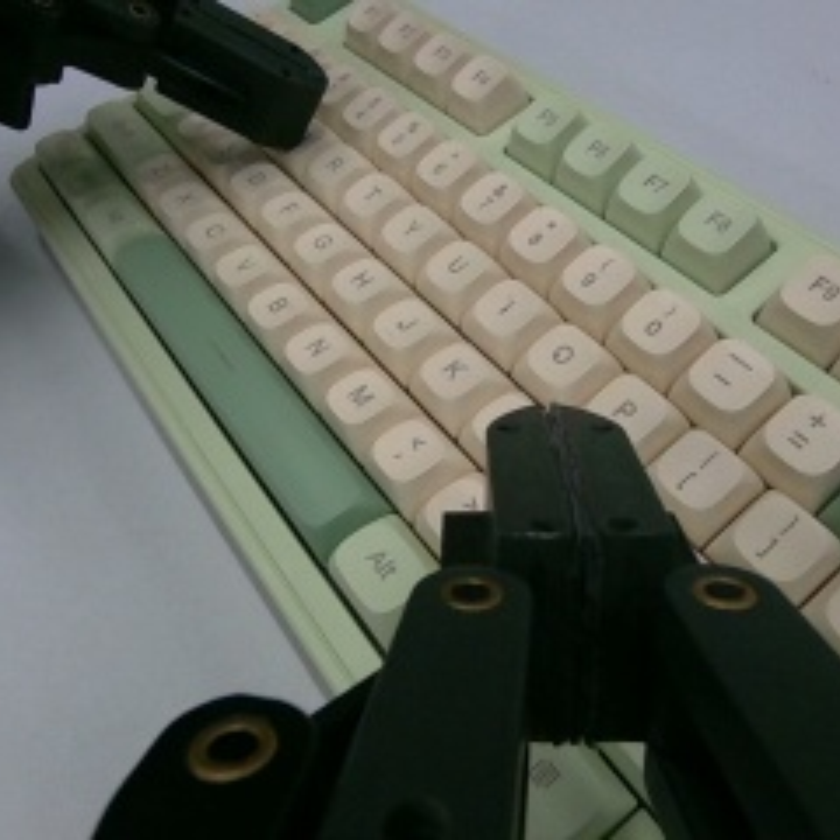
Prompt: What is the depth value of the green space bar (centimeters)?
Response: The z-distance from the camera to the green space bar is 15.6 centimeters.

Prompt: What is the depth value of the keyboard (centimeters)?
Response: The z-distance from the camera to the keyboard is 18.1 centimeters.

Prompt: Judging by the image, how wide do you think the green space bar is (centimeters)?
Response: The green space bar measures 1.8 centimeters across.

